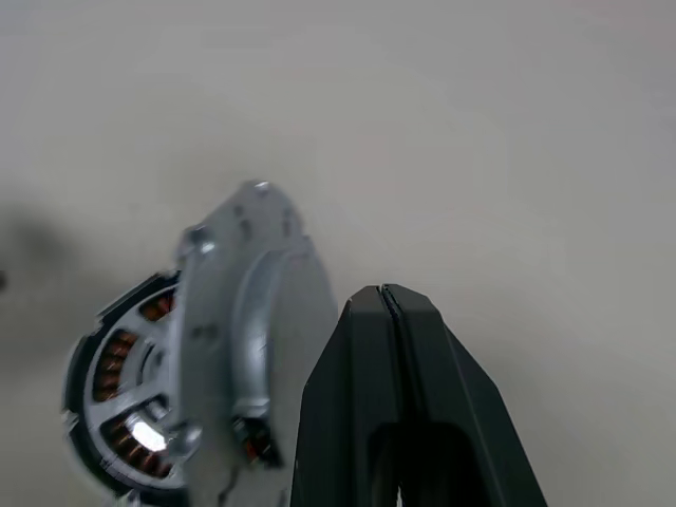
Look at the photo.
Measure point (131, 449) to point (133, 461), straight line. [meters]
0.004 meters.
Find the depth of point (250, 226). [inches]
4.3 inches.
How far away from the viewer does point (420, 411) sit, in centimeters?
6.0 centimeters.
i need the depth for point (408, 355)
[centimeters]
6.6 centimeters.
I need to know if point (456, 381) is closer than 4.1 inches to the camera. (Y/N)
Y.
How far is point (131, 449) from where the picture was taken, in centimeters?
13.6 centimeters.
